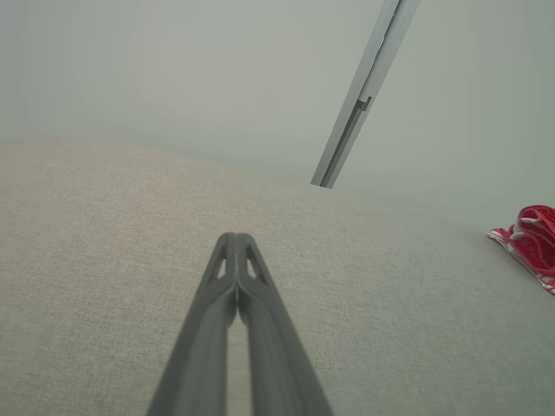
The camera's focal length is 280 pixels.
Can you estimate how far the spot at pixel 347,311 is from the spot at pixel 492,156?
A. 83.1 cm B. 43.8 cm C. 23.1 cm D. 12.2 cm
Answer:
A.
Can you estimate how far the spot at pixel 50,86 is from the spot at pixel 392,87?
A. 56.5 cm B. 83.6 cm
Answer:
B.
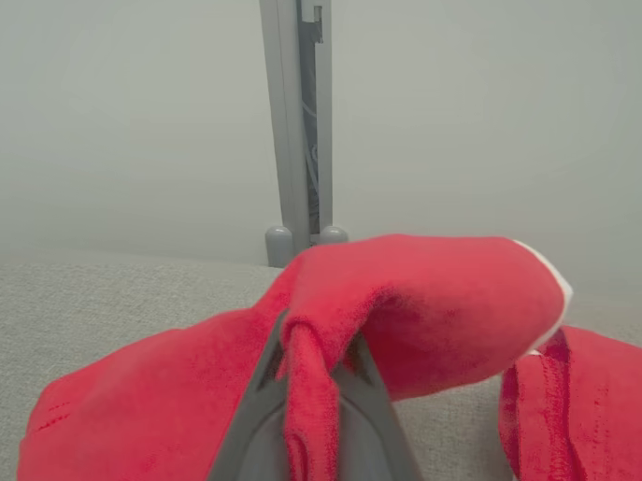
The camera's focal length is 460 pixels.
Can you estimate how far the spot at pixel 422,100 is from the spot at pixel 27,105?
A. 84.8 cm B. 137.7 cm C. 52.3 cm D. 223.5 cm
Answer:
C.
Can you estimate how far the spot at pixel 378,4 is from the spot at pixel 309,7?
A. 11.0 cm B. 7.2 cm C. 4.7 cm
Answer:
B.
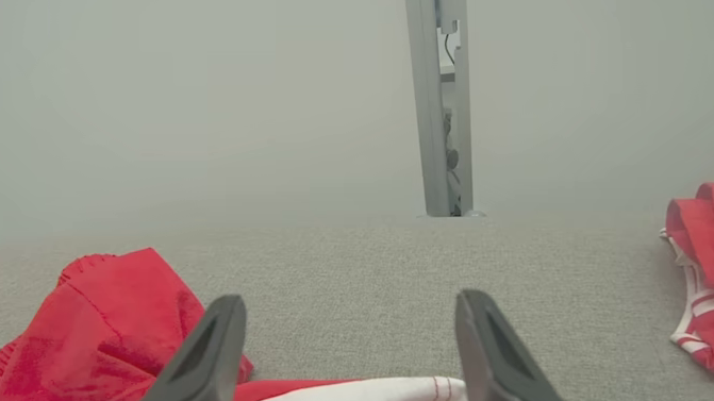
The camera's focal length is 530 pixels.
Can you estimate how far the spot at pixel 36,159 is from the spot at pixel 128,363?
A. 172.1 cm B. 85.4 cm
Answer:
B.
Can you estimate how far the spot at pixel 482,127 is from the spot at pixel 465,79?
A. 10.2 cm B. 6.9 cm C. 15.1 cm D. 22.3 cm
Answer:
B.
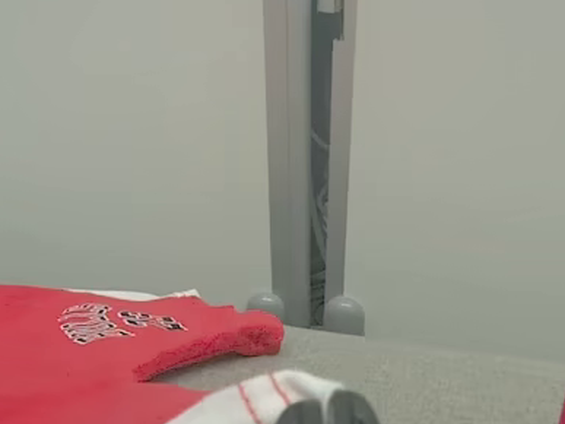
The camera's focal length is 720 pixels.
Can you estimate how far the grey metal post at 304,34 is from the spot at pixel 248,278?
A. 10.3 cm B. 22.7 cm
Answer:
B.
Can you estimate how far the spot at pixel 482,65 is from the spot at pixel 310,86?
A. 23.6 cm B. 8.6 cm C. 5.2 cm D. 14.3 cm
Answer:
D.
